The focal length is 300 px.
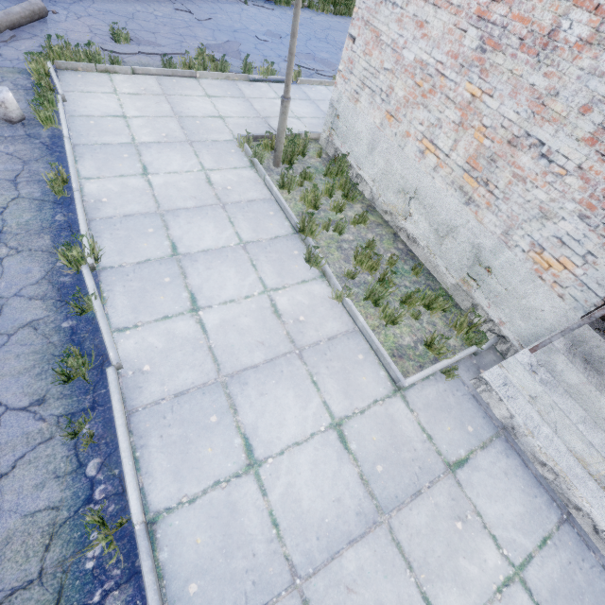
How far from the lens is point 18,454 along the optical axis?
8.91ft

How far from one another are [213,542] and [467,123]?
5791 millimetres

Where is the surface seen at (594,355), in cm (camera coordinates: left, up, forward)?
(-353, -65, 367)

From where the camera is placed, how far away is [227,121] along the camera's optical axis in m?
6.95

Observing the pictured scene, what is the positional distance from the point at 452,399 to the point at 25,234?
20.0 ft

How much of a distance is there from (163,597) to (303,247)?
173 inches

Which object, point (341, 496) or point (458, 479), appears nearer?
point (341, 496)

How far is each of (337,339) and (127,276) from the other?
9.67 feet

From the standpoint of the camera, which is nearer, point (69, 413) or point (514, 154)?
point (69, 413)

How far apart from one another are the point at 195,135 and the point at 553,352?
7228 mm

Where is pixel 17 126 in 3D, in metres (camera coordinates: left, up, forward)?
(4.96, 3.07, 5.27)

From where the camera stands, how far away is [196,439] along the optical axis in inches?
122

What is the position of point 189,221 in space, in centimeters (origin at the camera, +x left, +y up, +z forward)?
(181, 130, 485)

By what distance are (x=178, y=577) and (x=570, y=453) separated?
4.38m

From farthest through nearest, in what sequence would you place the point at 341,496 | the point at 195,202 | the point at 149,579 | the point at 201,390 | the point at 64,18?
the point at 64,18 > the point at 195,202 > the point at 201,390 > the point at 341,496 > the point at 149,579

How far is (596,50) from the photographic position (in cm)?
301

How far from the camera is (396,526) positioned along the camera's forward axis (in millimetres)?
3037

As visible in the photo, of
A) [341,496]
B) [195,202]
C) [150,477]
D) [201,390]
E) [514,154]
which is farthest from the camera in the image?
[195,202]

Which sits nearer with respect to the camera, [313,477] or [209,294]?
[313,477]

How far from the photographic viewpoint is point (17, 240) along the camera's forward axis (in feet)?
13.0

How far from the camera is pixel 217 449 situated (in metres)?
3.08

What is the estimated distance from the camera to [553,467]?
3539mm

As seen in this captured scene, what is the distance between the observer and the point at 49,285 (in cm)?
371
